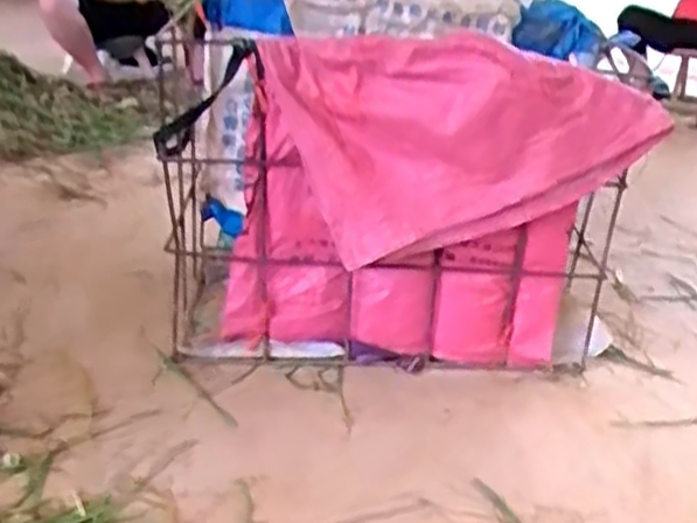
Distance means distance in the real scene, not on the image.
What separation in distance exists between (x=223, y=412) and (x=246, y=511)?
9.23 inches

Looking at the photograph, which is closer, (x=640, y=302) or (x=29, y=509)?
(x=29, y=509)

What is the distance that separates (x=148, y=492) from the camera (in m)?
1.308

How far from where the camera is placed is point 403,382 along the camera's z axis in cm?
154.5

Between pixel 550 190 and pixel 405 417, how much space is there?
0.444 metres

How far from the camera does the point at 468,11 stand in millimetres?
1700

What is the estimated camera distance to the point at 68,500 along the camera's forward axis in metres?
1.274

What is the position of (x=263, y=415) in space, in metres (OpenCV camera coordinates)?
(-0.142, 0.257, 1.487)

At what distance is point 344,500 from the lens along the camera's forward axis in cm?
135.9

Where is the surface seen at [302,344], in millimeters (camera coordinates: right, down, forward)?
(-82, 151, 1599)

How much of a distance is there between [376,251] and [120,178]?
1.316m

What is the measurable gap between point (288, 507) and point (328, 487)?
6.8 cm

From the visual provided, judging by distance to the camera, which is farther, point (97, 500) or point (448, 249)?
point (448, 249)

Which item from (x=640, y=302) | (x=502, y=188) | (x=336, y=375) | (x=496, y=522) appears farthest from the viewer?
(x=640, y=302)

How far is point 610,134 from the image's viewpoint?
1338 mm

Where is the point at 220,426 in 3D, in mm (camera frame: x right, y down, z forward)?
(-206, 266, 1436)

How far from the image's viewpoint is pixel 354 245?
4.637 feet

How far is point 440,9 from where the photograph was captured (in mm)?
1701

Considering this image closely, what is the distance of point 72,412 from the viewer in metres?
1.476

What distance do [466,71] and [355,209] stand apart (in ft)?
0.873

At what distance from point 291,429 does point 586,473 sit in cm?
47.5

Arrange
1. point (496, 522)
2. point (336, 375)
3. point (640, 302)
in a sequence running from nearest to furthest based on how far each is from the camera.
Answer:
point (496, 522) → point (336, 375) → point (640, 302)

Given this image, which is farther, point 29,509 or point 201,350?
point 201,350
